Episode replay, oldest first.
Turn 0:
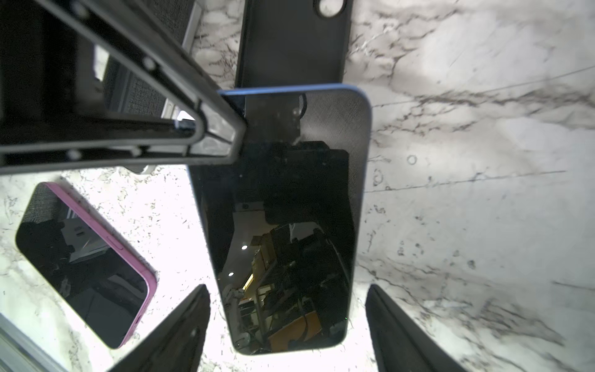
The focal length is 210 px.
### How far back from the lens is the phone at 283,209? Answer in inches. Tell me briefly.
Close to 3.6 inches.

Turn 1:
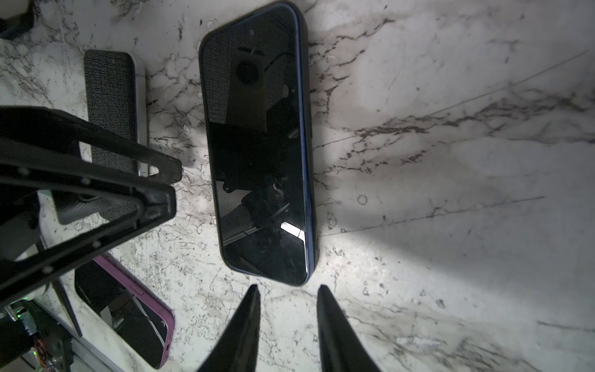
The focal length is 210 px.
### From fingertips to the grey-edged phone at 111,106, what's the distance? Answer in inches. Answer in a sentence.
The fingertips are 7.9 inches from the grey-edged phone at 111,106.

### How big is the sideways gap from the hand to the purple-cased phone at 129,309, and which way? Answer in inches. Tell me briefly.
Roughly 6.4 inches left for the purple-cased phone at 129,309.

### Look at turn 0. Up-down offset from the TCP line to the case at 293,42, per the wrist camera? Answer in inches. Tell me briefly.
A correction of 4.0 inches up.

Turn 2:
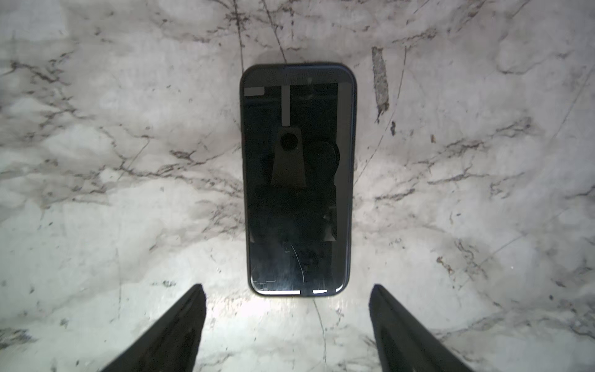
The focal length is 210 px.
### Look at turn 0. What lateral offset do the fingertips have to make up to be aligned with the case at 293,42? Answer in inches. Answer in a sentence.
It comes to 0.2 inches right.

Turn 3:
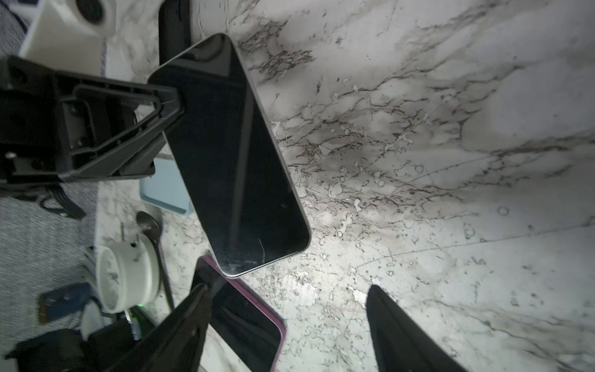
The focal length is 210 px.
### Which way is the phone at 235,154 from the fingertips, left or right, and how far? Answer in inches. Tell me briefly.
Estimate: 1.4 inches left.

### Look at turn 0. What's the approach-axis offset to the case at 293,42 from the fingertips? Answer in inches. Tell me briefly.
Looks like 4.3 inches.

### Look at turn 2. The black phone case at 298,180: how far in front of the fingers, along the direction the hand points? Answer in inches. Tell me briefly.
About 2.6 inches along the axis.

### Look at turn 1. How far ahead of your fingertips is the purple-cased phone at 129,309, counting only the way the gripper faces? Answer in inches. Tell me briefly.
Looks like 3.0 inches.

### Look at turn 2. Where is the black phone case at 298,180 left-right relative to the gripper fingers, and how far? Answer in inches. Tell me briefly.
Around 0.3 inches right.

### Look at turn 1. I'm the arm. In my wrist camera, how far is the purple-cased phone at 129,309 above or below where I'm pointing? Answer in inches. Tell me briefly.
Just 4.8 inches down.

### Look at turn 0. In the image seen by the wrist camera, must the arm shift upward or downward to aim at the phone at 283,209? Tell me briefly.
Up.

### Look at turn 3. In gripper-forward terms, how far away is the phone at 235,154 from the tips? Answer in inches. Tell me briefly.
Roughly 2.8 inches.

